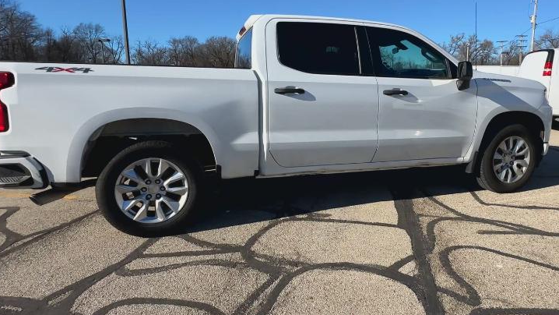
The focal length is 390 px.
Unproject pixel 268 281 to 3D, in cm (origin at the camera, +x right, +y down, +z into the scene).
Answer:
(-6, 84, 271)

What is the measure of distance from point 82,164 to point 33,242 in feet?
2.64

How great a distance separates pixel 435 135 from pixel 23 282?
3744 mm

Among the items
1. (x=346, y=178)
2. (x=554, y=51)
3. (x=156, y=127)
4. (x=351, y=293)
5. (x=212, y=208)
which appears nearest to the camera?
(x=351, y=293)

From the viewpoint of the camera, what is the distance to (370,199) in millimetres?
4283

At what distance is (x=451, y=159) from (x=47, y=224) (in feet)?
13.6

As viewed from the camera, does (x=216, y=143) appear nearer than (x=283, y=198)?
Yes

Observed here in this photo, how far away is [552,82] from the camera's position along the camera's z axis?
28.9 ft

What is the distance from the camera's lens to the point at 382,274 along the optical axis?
2713 mm

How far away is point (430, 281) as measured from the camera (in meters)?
2.59

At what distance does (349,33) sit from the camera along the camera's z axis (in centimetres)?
384

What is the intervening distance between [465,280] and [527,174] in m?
2.53

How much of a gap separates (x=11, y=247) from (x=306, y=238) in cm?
240

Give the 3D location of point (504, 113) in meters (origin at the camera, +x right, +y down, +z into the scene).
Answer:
(2.62, -0.51, 4.25)

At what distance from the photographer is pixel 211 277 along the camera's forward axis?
110 inches

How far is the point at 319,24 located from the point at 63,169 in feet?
8.55

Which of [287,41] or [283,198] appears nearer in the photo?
[287,41]

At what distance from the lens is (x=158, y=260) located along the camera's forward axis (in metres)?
3.09

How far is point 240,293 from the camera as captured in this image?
2586 millimetres

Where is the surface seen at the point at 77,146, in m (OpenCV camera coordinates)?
(-1.60, -0.09, 3.26)

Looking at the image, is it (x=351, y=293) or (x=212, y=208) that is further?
(x=212, y=208)

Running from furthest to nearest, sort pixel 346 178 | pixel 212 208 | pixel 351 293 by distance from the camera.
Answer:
pixel 346 178 → pixel 212 208 → pixel 351 293

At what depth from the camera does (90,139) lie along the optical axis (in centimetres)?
329
